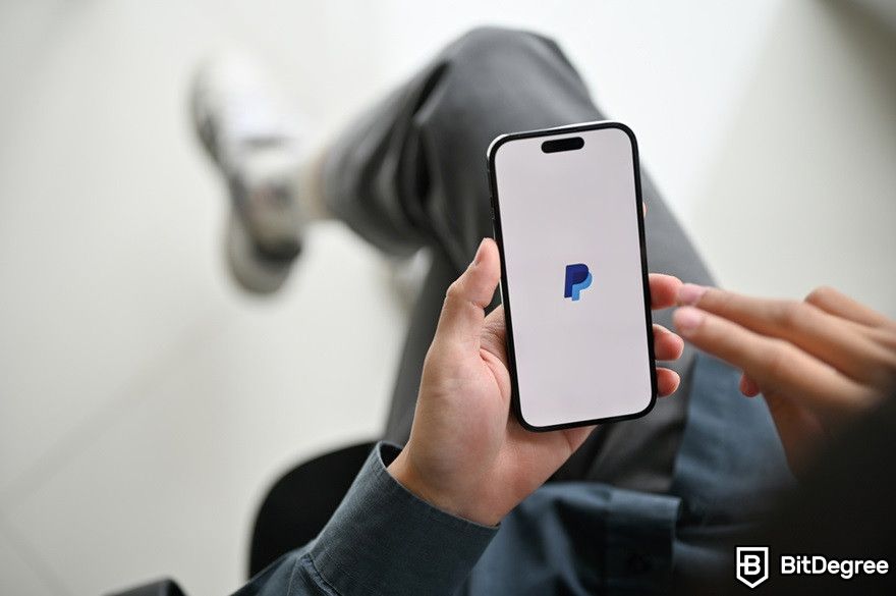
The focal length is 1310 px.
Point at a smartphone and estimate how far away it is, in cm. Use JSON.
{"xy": [573, 275], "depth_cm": 63.0}
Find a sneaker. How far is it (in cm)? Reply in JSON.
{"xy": [252, 166], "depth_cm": 139.6}
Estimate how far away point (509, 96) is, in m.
0.76
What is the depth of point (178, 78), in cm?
163.2
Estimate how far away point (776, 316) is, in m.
0.63
